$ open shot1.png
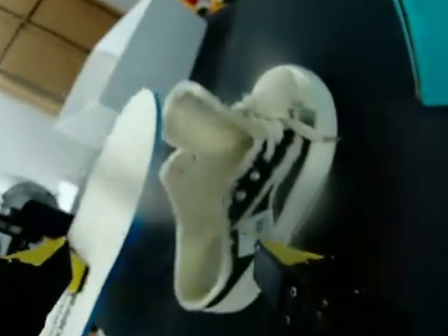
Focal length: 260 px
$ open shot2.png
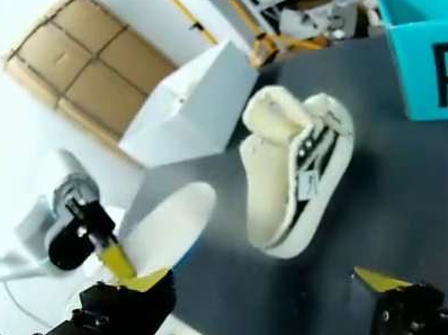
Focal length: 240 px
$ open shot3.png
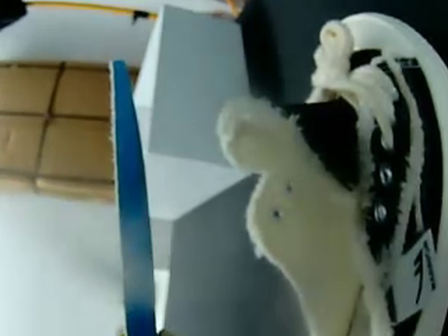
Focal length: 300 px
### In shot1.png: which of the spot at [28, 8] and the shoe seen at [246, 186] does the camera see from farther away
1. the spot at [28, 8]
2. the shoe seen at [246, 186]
1

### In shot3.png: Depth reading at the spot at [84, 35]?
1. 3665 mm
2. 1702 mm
2

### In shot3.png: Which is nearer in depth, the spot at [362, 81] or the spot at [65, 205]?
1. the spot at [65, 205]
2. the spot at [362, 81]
2

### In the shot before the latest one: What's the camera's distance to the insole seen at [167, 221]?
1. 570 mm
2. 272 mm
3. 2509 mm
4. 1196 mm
2

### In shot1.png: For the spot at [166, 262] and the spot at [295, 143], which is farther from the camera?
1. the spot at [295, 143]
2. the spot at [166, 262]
2

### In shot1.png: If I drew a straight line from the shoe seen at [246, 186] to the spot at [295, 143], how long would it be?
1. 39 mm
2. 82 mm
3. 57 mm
3

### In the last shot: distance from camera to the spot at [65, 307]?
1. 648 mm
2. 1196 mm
2

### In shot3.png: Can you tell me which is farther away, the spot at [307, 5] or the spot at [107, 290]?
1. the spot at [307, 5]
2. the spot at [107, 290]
2

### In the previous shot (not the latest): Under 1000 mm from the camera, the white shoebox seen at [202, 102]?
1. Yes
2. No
1

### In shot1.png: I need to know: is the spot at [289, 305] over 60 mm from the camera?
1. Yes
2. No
1

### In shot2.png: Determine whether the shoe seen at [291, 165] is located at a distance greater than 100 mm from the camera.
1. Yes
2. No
1

